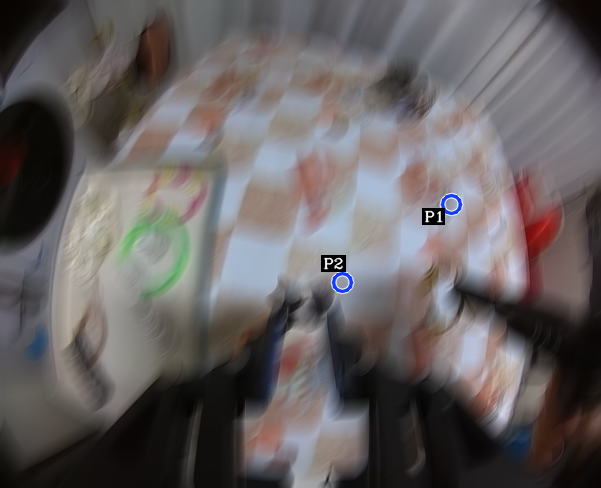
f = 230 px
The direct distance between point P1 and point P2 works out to 23.3 cm.
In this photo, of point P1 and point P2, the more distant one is point P1.
